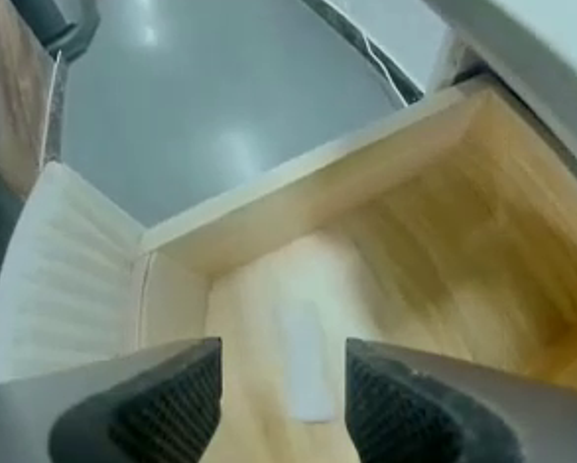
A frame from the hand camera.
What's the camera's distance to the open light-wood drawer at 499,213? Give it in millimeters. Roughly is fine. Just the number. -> 244
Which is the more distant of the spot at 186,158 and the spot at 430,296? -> spot at 186,158
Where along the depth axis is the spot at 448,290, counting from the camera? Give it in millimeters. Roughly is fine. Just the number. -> 235
